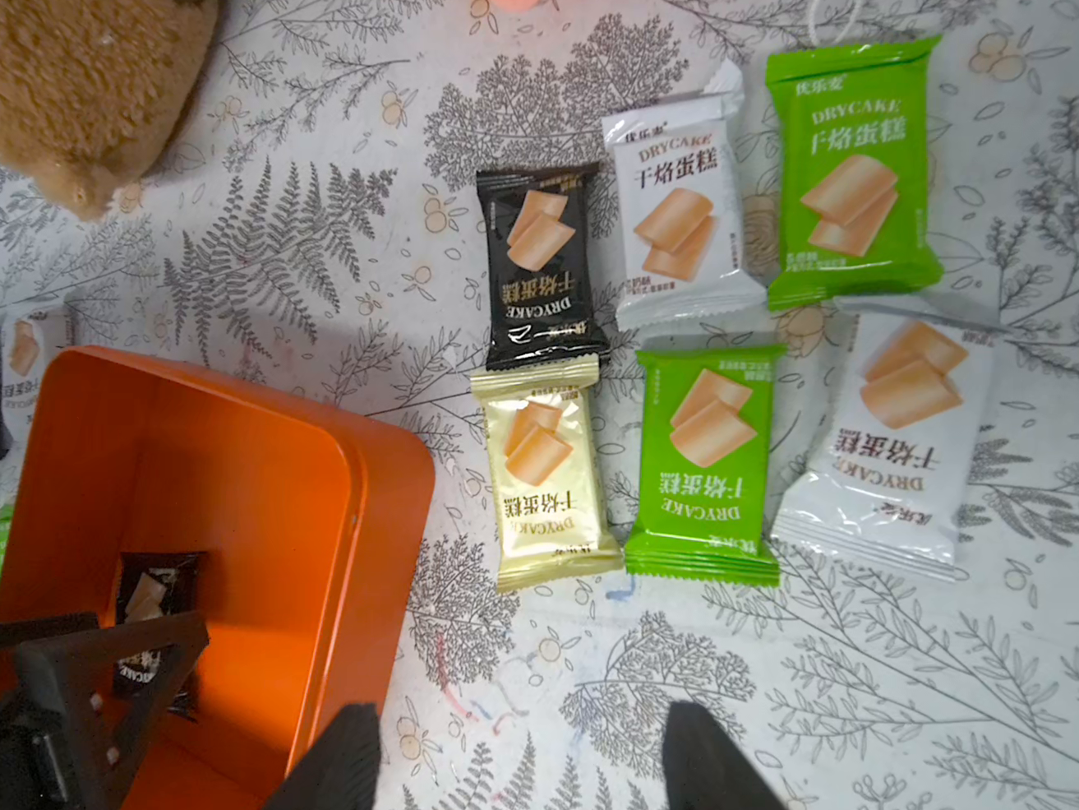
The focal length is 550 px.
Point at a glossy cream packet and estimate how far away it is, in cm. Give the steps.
Location: (558, 539)
Edges: (492, 480), (596, 466)
Apparent size = √((596 - 492)² + (480 - 466)²) = 105 px
Physical size ≈ 4.3 cm
Distance from the camera = focal length · physical size / apparent size = 550 · 4.3 / 105 = 22.5 cm
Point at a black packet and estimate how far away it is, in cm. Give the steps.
Location: (541, 303)
Edges: (536, 170), (548, 361)
Apparent size = √((548 - 536)² + (361 - 170)²) = 191 px
Physical size ≈ 7.8 cm
Distance from the camera = focal length · physical size / apparent size = 550 · 7.8 / 191 = 22.5 cm
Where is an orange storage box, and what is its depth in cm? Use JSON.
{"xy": [175, 457], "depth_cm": 30.6}
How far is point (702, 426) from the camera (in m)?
0.201
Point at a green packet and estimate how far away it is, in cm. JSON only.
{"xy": [849, 94], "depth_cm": 19.1}
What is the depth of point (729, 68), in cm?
20.8
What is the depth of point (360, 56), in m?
0.281
